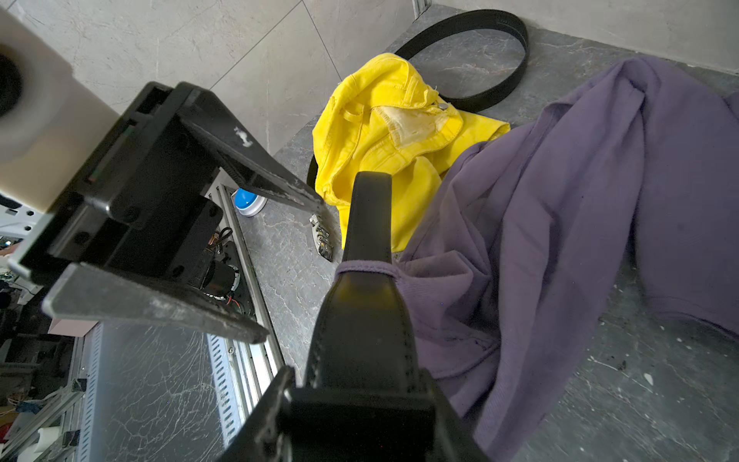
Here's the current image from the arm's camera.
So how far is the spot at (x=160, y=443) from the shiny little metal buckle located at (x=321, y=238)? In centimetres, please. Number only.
45

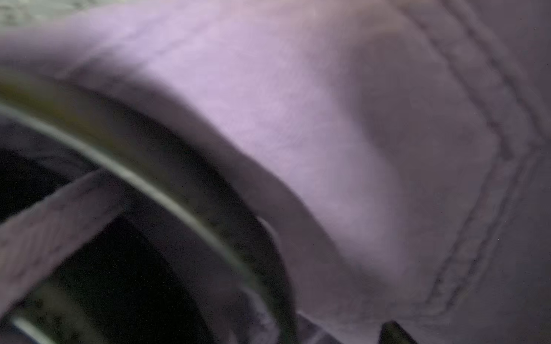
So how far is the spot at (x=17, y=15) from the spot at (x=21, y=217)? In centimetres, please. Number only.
7

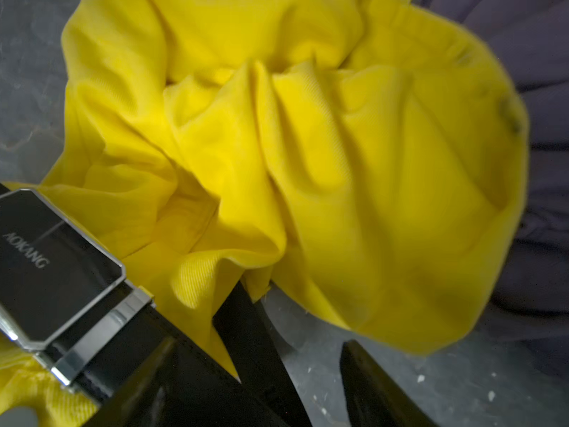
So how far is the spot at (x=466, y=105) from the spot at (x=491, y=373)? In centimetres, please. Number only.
19

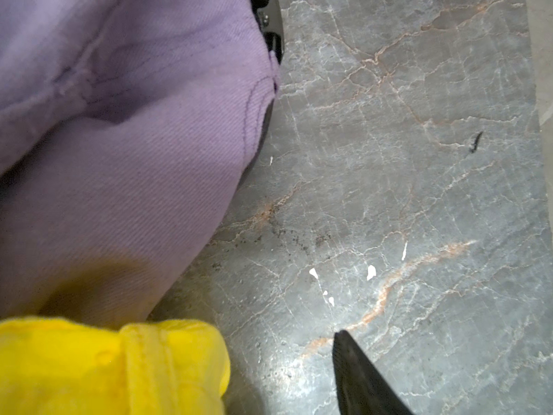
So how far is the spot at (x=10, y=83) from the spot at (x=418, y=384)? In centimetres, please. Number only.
28

